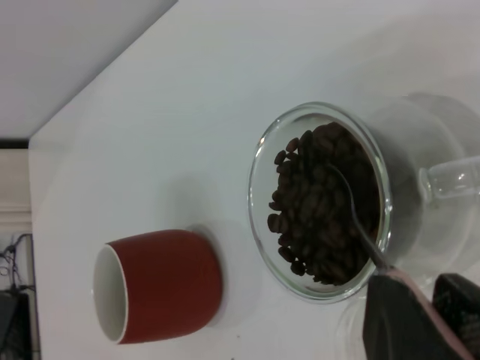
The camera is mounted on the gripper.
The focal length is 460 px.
(1) Report the vector from the camera to the cup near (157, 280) as three numbers in metres, with axes x right, y up, z backward.
Solution: (-0.061, -0.075, -0.355)
